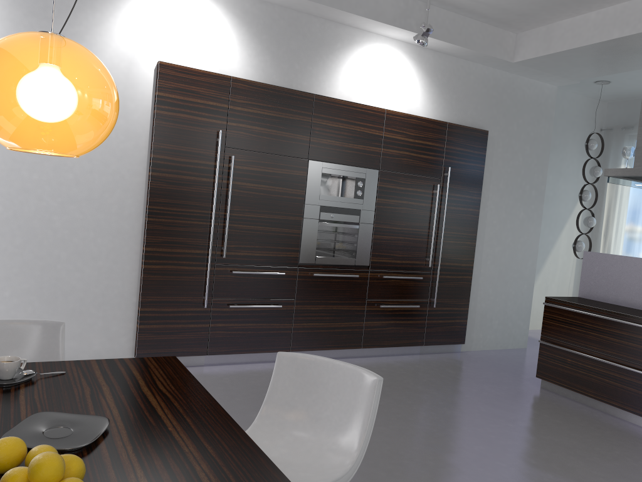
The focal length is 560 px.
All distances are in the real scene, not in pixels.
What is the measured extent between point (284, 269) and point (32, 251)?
2.06 m

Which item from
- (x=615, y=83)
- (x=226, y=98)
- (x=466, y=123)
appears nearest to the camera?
(x=226, y=98)

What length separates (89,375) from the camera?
1.98m

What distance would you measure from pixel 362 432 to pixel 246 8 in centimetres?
384

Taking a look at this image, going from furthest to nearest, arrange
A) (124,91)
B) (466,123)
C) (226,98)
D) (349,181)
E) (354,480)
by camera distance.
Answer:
(466,123)
(349,181)
(226,98)
(124,91)
(354,480)

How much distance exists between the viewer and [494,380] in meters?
5.28

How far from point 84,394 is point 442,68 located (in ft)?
16.7

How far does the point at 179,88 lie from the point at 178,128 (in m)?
0.32

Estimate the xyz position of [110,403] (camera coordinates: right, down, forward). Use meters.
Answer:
(-0.66, 0.51, 1.74)

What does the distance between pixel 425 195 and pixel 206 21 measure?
2.72m

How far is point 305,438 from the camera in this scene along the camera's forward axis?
2.31m

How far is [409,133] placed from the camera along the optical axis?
222 inches

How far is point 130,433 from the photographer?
1540 millimetres

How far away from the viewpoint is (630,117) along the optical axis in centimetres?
818

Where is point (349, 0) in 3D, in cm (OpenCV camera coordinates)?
(25, -211, 489)

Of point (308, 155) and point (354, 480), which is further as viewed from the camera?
point (308, 155)

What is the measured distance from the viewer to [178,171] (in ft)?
14.9

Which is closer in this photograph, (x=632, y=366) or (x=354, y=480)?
(x=354, y=480)

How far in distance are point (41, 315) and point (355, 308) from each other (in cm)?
278

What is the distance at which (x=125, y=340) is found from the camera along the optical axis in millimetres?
4535

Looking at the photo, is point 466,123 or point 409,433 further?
point 466,123

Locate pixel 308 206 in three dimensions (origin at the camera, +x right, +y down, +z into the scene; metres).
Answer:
(-0.11, -0.32, 5.16)

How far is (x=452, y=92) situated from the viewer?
234 inches
